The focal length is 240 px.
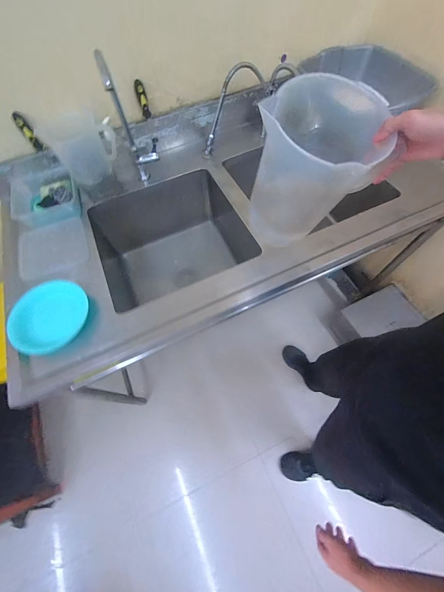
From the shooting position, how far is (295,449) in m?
1.226

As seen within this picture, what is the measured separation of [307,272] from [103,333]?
556 mm

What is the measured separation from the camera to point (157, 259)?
110.3cm

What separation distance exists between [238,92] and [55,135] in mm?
635

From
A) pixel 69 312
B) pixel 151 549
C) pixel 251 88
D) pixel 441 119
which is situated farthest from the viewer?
pixel 151 549

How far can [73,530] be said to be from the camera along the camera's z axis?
122.8cm

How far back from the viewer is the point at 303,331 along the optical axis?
150.5 cm

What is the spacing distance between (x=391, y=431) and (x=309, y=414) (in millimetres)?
902

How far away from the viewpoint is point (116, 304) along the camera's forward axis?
994 mm

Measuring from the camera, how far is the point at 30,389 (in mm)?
543

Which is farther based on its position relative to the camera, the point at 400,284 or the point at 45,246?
the point at 400,284

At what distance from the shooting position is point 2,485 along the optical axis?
1124mm

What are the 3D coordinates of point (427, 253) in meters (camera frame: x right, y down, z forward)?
(0.881, -0.183, 1.030)

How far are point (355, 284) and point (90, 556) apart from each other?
196.0cm

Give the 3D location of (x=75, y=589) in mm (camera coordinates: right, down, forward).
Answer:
(-665, 1330, 1089)

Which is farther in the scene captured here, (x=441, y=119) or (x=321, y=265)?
(x=321, y=265)

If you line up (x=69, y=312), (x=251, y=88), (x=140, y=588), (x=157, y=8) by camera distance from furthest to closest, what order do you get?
(x=140, y=588) > (x=251, y=88) > (x=157, y=8) > (x=69, y=312)

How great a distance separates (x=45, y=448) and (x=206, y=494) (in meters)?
0.931

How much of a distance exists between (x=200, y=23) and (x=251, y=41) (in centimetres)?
17.3

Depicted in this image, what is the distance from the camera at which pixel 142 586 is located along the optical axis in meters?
1.113

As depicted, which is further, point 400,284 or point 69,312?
point 400,284

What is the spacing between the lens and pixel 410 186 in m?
0.761

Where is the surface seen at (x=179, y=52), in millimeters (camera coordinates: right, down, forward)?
(-153, -879, 868)
